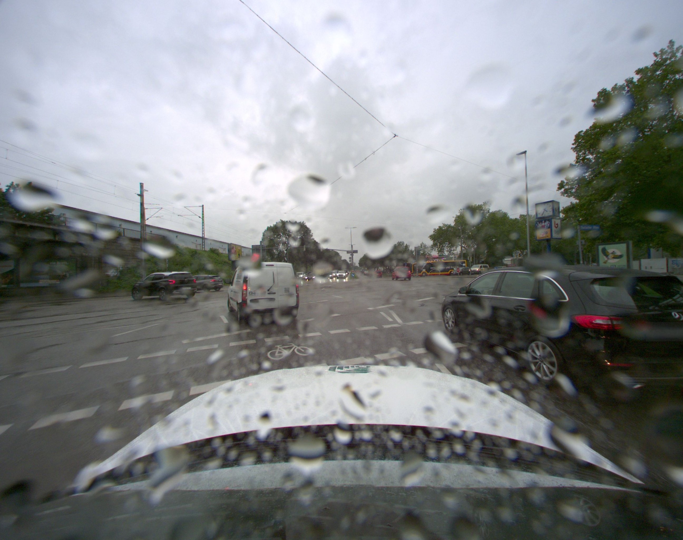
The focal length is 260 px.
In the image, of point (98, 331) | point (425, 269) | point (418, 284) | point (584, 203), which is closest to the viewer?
point (98, 331)

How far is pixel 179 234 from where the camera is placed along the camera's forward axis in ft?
260

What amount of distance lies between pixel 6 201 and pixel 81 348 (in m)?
50.6

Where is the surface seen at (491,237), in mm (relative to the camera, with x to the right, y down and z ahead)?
(32609, -6763, 57589)

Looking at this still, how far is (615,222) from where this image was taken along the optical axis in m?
21.3

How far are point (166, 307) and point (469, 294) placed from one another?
12584 mm

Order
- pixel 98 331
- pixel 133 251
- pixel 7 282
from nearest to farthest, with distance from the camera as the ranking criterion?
pixel 98 331 < pixel 7 282 < pixel 133 251

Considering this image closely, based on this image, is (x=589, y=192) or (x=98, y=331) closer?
(x=98, y=331)

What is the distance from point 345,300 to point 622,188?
25135 millimetres

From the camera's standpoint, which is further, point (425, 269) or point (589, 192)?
point (425, 269)

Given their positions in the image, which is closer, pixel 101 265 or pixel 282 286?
pixel 282 286

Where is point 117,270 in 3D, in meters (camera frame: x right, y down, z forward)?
(-26.31, 0.26, 29.33)

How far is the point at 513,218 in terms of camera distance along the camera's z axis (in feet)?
216

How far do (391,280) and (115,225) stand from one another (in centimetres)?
6602

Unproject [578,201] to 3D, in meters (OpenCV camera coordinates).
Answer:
(19.62, -5.60, 21.56)

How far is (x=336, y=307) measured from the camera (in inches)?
392

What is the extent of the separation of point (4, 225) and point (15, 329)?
22479mm

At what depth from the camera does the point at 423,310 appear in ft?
29.7

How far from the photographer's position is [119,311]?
36.7ft

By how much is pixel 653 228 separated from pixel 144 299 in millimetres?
40342

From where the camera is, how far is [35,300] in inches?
801

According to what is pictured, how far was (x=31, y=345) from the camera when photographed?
19.1 feet

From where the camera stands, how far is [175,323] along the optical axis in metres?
7.74
